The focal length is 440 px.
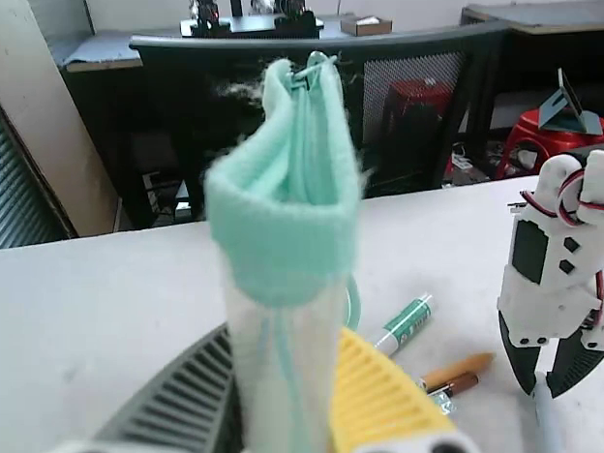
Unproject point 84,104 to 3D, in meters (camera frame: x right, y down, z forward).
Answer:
(-0.686, -0.387, 1.389)

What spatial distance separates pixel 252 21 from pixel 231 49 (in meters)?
0.867

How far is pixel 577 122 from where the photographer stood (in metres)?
1.665

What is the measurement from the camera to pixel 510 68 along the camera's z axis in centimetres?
208.2

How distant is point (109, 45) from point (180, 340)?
1.550m

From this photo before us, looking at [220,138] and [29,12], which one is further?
[29,12]

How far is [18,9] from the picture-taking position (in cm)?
106.0

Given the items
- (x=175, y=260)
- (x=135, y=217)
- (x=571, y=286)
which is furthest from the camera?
(x=135, y=217)

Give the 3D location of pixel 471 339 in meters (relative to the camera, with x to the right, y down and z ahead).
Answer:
(0.138, 0.092, 0.356)

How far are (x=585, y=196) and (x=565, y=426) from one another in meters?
0.169

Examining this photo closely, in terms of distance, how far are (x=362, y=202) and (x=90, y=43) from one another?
151.8 cm

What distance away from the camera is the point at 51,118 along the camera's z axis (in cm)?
109.6

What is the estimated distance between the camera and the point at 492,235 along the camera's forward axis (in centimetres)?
47.4

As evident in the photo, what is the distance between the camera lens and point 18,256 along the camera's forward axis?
1.598 ft

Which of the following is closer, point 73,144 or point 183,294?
point 183,294

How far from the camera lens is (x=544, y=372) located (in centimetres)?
32.7

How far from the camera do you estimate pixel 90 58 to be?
4.600 feet

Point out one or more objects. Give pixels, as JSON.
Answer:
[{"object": "pouch", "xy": [288, 206]}]
